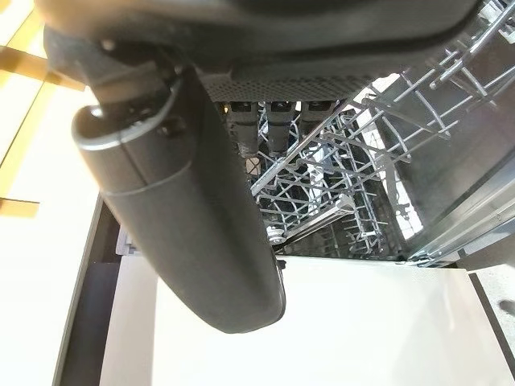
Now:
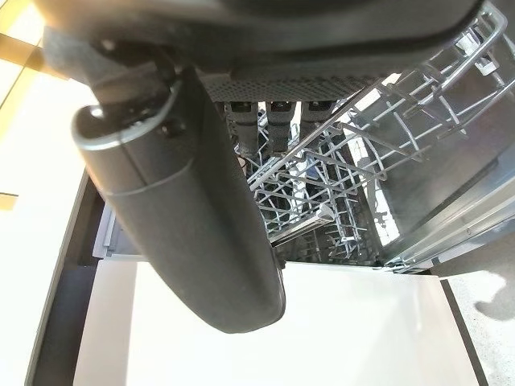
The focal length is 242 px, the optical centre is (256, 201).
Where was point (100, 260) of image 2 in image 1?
[123, 257]
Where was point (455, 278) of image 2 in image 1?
[484, 271]
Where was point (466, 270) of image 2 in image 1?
[495, 263]
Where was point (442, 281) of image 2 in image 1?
[470, 275]
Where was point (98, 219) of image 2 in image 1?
hidden
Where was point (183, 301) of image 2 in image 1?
on the gripper
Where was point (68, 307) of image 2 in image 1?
[94, 304]
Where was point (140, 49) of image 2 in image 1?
on the gripper
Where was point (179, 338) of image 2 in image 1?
[203, 335]
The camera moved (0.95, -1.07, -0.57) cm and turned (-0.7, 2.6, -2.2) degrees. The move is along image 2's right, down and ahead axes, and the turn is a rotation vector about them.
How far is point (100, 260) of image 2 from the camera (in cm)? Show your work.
In image 1: (123, 257)
Lens distortion: small
With the camera's turn undone = (123, 257) rotated by (0.7, -2.6, 2.2) degrees = (107, 250)
Shift in y = 250 - 260 = -10 px
Pixels from centre = 250 - 201 = 49 px
Depth = (focal length * move down - pixels from centre * move ahead) / shift = (242 * (-1.07) - 49 * (-0.57)) / (-10) = (-258.94 - (-27.93)) / (-10) = -231.01 / (-10) = 23.1 cm
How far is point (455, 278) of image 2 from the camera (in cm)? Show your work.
In image 1: (484, 271)
Lens distortion: small
With the camera's turn undone = (484, 271) rotated by (0.7, -2.6, 2.2) degrees = (461, 273)
Shift in x = 461 - 455 = 6 px, too small to triangulate
Depth by eye: about 51.3 cm
